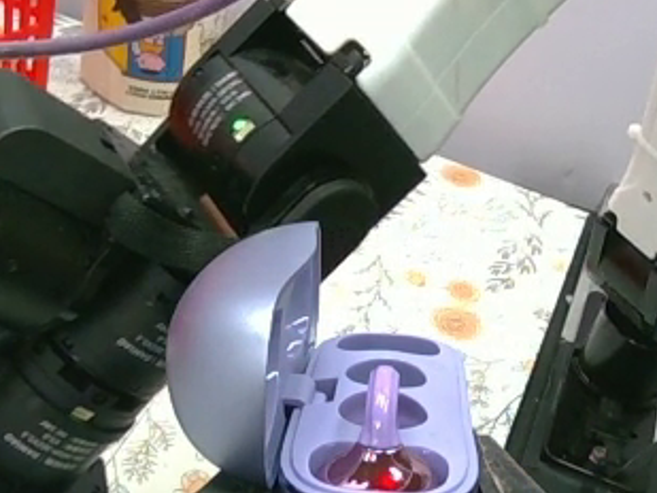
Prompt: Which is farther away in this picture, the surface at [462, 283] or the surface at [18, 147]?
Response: The surface at [462, 283].

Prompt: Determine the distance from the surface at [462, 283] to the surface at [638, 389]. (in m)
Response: 0.167 metres.

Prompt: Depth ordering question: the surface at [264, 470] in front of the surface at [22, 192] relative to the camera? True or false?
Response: True.

